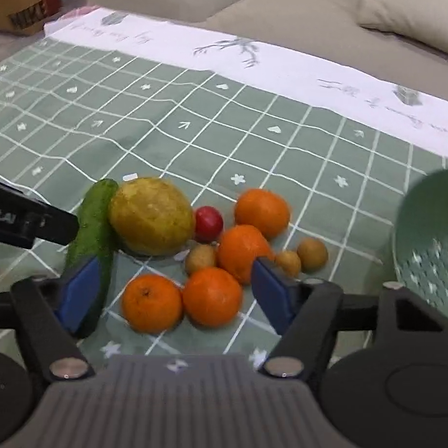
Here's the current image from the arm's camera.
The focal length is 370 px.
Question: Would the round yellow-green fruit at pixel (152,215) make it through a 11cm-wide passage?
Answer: Yes.

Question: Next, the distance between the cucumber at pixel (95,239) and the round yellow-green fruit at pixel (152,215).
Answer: ~5.1cm.

